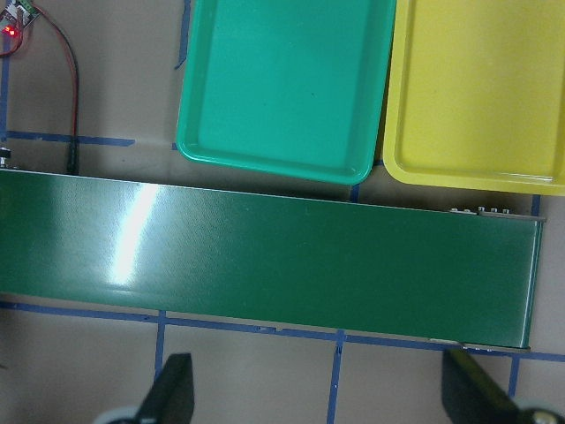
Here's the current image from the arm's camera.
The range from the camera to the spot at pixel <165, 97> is 551 millimeters.
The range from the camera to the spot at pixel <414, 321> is 479 millimeters.
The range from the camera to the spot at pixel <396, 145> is 523 millimeters.
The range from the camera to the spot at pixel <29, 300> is 568 millimeters.
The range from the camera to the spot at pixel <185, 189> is 485 millimeters.
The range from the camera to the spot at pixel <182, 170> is 554 millimeters.
